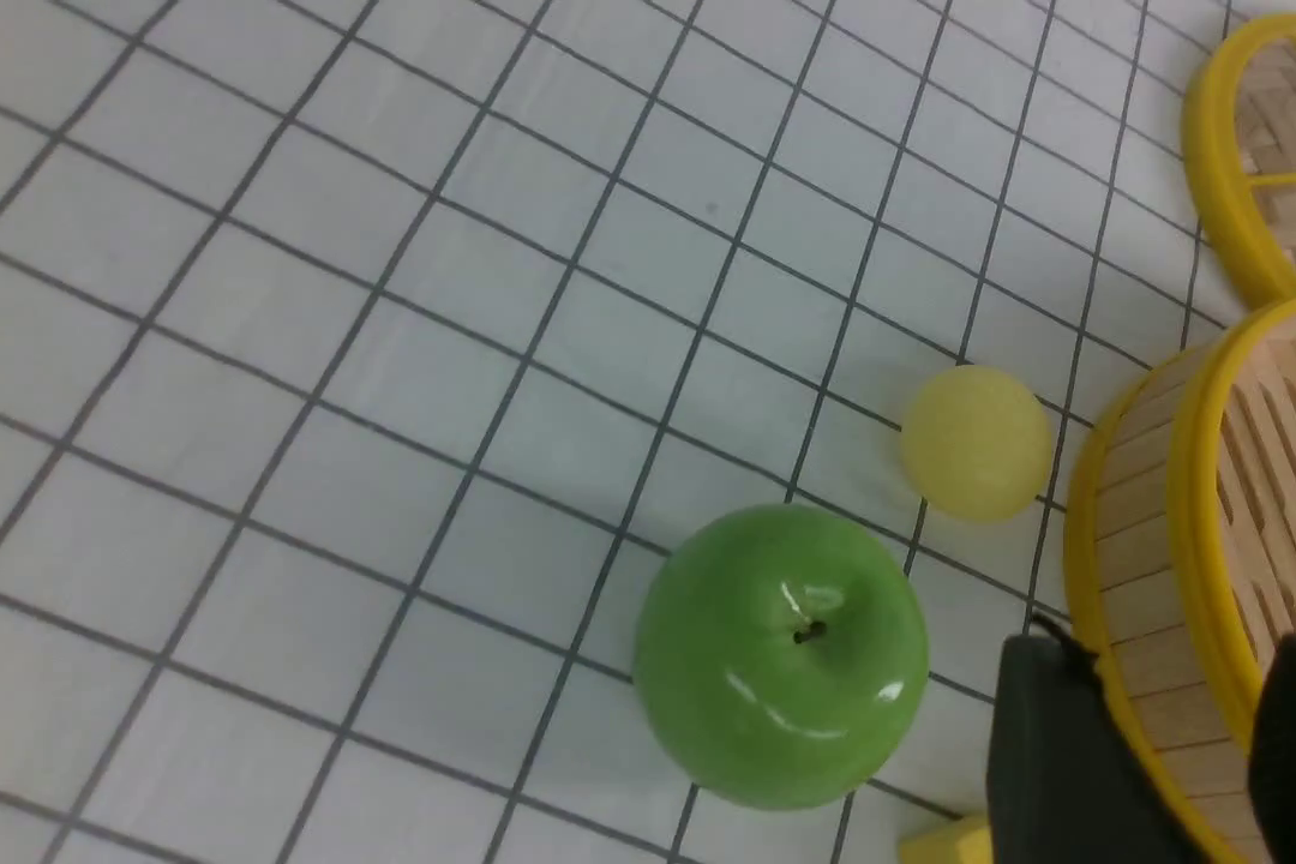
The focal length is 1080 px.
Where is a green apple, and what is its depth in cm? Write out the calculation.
Pixel: (784, 655)
Endpoints: (727, 799), (832, 517)
Size in pixels = √((832 - 727)² + (799 - 517)²) = 301 px
Physical size ≈ 7.6 cm
Depth = focal length · physical size / size in pixels = 1080 · 7.6 / 301 = 27.3 cm
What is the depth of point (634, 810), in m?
0.303
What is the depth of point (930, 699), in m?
0.351
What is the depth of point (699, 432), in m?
0.354
